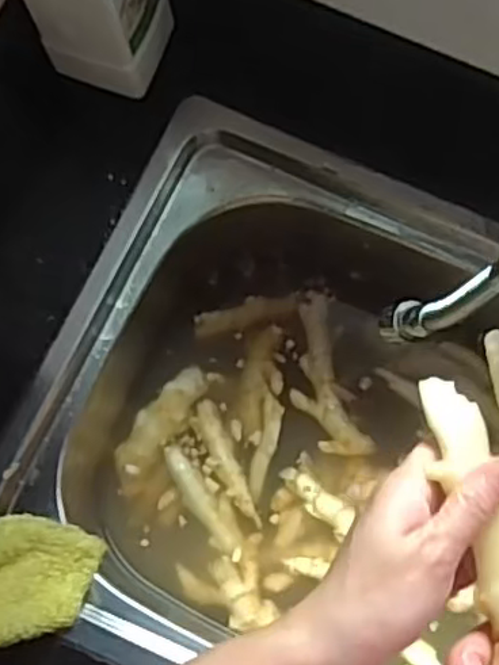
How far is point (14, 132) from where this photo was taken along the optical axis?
0.65 meters

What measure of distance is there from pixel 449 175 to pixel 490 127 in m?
0.05

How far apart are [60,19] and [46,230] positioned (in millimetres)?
163

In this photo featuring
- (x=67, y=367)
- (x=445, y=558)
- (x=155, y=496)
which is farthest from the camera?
(x=155, y=496)

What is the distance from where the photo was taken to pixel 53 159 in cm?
67.7

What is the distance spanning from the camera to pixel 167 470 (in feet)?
2.30

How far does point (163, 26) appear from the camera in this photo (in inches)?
25.39

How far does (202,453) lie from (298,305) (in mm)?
158

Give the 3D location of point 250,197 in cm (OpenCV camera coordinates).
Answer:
(0.2, -10.6, 66.6)

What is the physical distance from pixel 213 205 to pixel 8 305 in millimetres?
182

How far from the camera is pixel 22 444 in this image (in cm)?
59.9

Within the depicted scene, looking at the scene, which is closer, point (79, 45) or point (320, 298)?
point (79, 45)

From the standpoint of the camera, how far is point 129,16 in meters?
0.60

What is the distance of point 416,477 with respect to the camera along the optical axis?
350 mm

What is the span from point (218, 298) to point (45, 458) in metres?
0.21

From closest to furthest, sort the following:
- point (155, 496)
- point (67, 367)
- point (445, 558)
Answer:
1. point (445, 558)
2. point (67, 367)
3. point (155, 496)

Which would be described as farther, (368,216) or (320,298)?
(320,298)

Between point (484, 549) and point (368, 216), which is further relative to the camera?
point (368, 216)

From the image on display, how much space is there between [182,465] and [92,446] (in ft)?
0.25

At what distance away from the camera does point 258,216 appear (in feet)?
2.43

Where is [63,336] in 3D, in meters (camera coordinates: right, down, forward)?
(-0.136, 0.005, 0.616)

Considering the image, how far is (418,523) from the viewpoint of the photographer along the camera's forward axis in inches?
12.96

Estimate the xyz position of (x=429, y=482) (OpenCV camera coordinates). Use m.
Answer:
(0.079, 0.067, 0.349)
